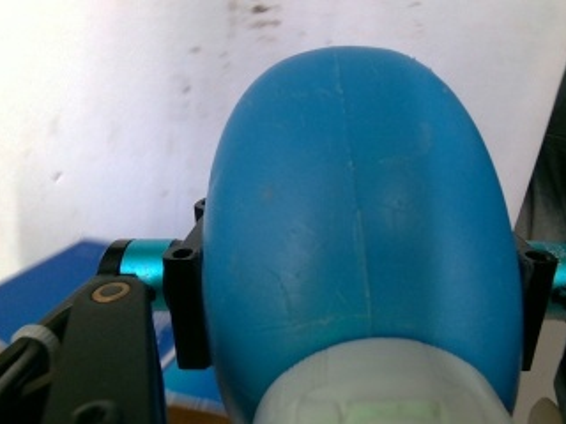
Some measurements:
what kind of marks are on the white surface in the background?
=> small dark smudges and specks
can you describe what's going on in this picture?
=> a smooth, rounded blue object fills the middle of the view, with a pale whitish part in front of it at the bottom. black gripper parts with shiny teal pieces sit on either side of it. behind it is a marked white surface, with something flat and blue at the lower left.
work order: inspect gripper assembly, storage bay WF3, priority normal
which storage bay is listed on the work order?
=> bay WF3
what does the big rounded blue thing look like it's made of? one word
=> plastic
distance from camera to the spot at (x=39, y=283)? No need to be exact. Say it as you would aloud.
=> Thirty centimetres
